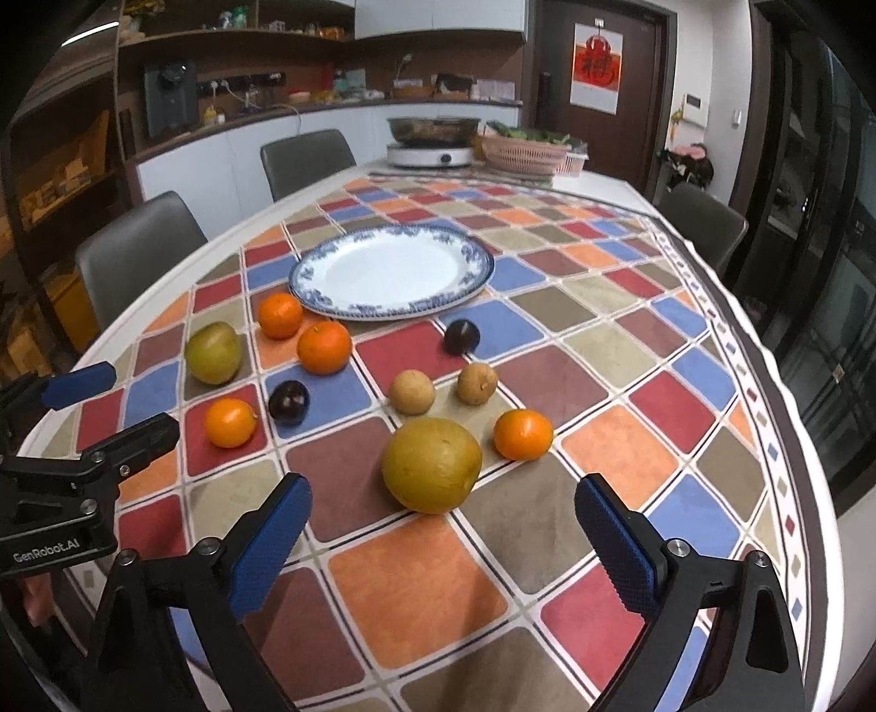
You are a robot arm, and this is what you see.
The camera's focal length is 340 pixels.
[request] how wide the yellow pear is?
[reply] 1.7 inches
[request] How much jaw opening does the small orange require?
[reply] 1.4 inches
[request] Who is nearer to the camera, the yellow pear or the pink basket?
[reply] the yellow pear
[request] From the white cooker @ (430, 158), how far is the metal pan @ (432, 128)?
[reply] 3.2 inches
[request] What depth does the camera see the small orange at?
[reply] 7.0 inches
